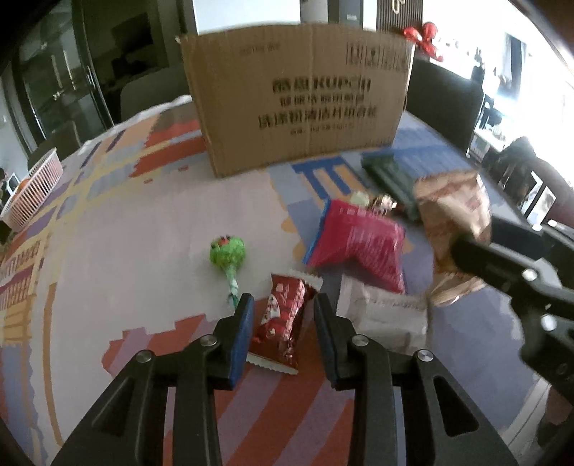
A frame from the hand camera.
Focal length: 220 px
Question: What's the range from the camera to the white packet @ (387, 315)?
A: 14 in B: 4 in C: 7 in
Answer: B

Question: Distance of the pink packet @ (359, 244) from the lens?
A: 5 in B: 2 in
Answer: A

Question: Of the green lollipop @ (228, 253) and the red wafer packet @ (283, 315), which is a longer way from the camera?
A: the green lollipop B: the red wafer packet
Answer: A

